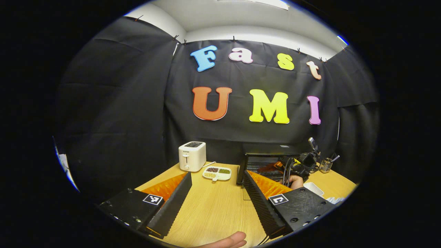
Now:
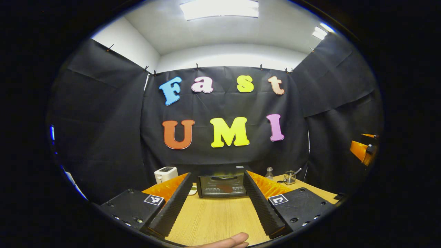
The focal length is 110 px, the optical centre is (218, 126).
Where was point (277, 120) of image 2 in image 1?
[316, 103]
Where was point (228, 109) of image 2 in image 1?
[268, 82]
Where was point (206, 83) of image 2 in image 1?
[245, 54]
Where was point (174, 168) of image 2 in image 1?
[203, 144]
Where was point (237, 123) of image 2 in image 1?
[279, 98]
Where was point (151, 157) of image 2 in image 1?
[173, 129]
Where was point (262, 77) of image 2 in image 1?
[300, 60]
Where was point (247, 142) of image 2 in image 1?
[287, 121]
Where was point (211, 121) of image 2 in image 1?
[251, 92]
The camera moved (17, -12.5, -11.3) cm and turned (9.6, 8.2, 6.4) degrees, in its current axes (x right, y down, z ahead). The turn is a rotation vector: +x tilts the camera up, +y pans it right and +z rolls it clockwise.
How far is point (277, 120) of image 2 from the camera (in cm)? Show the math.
Match in image 1: (316, 103)
Lens distortion: too large to triangulate
Depth ≈ 90.7 cm
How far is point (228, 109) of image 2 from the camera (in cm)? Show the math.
Match in image 1: (268, 82)
Lens distortion: too large to triangulate
Depth ≈ 97.4 cm
